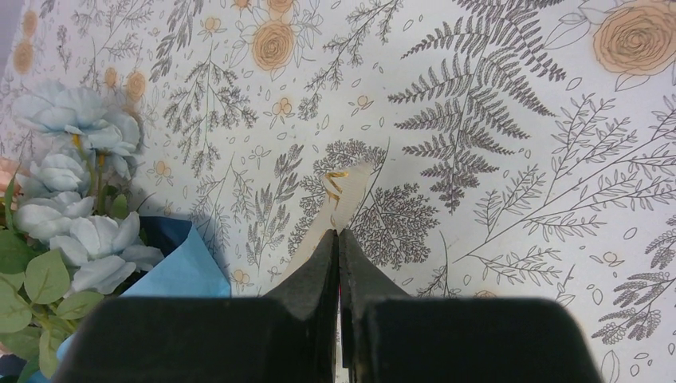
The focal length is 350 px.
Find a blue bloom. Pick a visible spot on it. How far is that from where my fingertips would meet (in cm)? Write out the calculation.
Where the fingertips would meet: at (339, 238), depth ~ 14.9 cm
Blue bloom: at (45, 215), depth ~ 25.6 cm
Forward = object depth - fingertip depth = 25.6 - 14.9 = 10.7 cm
Right of the fingertips ~ -22.1 cm
Down from the fingertips ~ -0.3 cm
Total distance = sqrt(forward**2 + right**2 + down**2) = sqrt(10.7**2 + (-22.1)**2 + (-0.3)**2) = 24.6 cm
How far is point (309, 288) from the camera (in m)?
0.08
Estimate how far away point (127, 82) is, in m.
0.34
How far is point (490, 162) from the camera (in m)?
0.21
